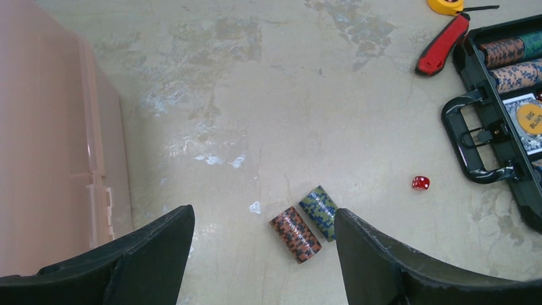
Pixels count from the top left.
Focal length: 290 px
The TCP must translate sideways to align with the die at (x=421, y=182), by 214 mm right.
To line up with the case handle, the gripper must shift right.
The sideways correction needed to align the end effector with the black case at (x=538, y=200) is 368 mm right.
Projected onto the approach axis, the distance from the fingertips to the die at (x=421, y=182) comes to 180 mm.
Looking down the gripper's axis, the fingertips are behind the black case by 149 mm.
